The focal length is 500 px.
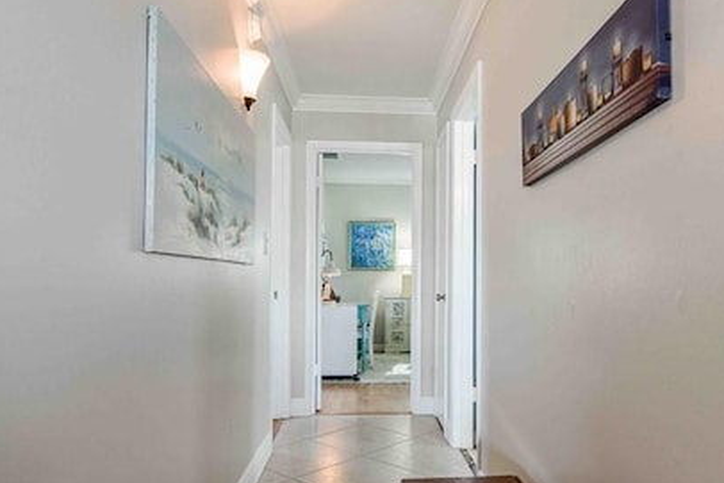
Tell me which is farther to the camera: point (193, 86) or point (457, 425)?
point (457, 425)

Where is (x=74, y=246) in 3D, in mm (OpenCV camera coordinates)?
(-549, 16, 1016)

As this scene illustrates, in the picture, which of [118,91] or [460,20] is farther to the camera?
[460,20]

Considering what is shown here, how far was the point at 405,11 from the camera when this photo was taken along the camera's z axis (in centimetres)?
270

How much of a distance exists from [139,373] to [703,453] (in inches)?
48.3

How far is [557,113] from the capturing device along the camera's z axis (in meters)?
1.36

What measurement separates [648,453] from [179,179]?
136 centimetres

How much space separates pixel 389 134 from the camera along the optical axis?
13.1 feet

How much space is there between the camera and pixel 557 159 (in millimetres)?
1344

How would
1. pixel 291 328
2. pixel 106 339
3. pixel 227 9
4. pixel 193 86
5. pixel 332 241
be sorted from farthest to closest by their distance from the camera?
pixel 332 241 → pixel 291 328 → pixel 227 9 → pixel 193 86 → pixel 106 339

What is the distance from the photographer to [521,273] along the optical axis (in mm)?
1706

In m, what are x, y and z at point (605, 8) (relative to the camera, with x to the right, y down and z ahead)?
(0.55, -0.52, 1.13)

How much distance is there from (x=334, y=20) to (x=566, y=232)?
200cm

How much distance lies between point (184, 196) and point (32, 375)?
2.48 feet

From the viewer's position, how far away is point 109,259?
3.77 ft

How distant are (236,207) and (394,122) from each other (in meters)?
2.16

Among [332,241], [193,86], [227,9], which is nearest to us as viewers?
[193,86]

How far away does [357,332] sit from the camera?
5.27 metres

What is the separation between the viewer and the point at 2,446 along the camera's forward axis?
80cm

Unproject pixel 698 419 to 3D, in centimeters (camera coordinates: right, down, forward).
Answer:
(54, 29, 74)

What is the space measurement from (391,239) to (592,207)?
233 inches

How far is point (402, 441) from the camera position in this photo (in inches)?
124

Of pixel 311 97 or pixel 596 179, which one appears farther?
pixel 311 97
